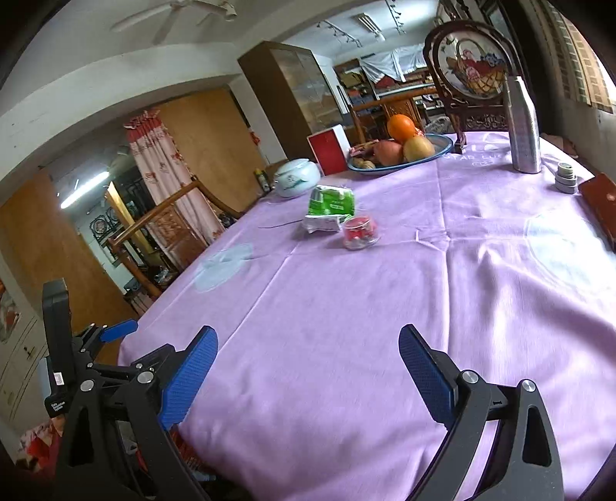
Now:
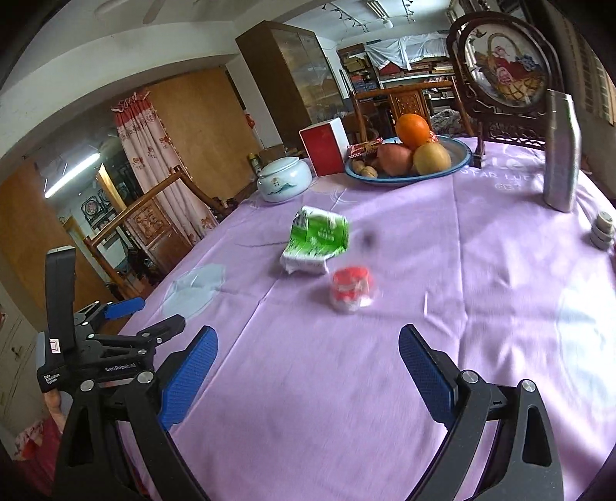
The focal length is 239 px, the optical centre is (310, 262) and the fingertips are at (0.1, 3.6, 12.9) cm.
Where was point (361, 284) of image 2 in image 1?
[366, 225]
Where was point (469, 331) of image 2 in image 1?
[452, 246]
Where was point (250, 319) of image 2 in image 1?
[279, 268]
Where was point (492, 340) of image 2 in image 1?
[471, 247]
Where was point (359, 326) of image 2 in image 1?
[368, 255]
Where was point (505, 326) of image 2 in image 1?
[480, 239]
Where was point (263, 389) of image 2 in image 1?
[294, 308]
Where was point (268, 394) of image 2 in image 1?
[299, 309]
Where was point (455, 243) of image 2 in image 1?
[437, 201]
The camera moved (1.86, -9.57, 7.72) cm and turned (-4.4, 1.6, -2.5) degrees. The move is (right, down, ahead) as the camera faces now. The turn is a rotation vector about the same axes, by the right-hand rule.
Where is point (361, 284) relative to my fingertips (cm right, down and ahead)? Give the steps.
Same point in image 1: (366, 225)
Lens distortion: small
Without the rotation = (366, 225) rotated by (4.4, -1.6, 2.5) degrees = (362, 209)
Shift in y = 209 - 284 = -75 px
Pixels from centre = 209 - 262 = -53 px
Depth = (focal length · move down - pixels from centre · move ahead) / shift = (239 · (-9.57) - (-53) · 7.72) / (-75) = (-2287.23 - (-409.16)) / (-75) = -1878.07 / (-75) = 25.0 cm
Right of the camera = (x - centre x) · depth / focal length = (361 - 310) · 25.0 / 239 = 5.3 cm
Down from the camera = (y - centre y) · depth / focal length = (284 - 262) · 25.0 / 239 = 2.3 cm
From the fingertips = (right, down, depth) - fingertips = (5.3, 2.3, 25.0) - (0.1, 3.6, 12.9) = (5.2, -1.3, 12.1) cm
Between the fingers? no
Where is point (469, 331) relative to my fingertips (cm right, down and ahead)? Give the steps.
Same point in image 1: (452, 246)
Lens distortion: too large to triangulate
Estimated depth ≈ 18.0 cm
Right of the camera ≈ 14.8 cm
Down from the camera ≈ 6.4 cm
From the fingertips = (right, down, depth) - fingertips = (14.8, 6.4, 18.0) - (0.1, 3.6, 12.9) = (14.7, 2.8, 5.1) cm
Between the fingers? no
